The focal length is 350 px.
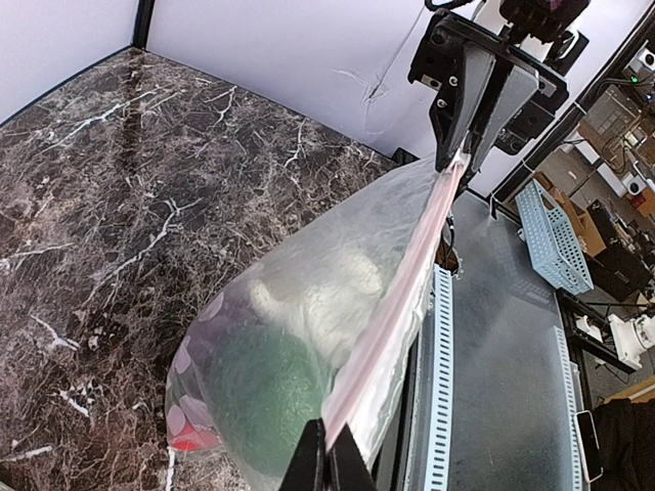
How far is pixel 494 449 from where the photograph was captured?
1.375 feet

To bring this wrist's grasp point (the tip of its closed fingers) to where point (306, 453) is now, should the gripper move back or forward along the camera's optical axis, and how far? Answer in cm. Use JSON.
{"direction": "back", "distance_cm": 2.1}

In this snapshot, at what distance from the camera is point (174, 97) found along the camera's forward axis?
0.605m

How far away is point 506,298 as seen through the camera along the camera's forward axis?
641 mm

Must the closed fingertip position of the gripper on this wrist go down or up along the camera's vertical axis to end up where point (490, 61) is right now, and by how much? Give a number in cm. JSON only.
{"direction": "up", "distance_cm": 16.3}

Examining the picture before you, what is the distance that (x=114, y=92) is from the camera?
0.547 m

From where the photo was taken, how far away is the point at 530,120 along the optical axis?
203 mm

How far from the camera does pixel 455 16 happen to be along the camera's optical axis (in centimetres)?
17.4

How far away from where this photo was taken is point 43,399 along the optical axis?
25.1cm

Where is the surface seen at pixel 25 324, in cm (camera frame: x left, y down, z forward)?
(31.8, 8.4, 28.1)

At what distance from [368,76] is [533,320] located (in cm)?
64.1

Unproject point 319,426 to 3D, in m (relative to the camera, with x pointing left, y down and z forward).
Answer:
(0.000, 0.046, 0.083)

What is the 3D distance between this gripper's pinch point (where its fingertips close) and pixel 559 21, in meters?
0.208

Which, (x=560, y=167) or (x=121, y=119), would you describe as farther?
(x=560, y=167)

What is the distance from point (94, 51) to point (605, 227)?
3895 mm

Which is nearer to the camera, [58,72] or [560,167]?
[58,72]

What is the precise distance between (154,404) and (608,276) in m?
3.886

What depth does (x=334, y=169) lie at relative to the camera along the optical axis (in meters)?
0.657

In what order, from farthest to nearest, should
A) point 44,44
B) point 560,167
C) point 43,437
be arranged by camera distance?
point 560,167 → point 44,44 → point 43,437

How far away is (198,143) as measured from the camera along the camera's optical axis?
55.3 cm

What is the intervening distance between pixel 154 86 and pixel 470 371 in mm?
775

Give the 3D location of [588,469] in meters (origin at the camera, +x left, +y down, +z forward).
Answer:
(-0.526, 0.432, 0.443)

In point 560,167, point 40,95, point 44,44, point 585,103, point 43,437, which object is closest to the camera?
point 43,437

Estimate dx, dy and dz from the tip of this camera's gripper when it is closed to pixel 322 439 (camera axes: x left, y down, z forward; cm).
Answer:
(0.1, -0.7, -1.4)

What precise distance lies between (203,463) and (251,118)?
59.7 centimetres

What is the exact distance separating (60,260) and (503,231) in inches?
35.38

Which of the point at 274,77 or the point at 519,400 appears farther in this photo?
the point at 274,77
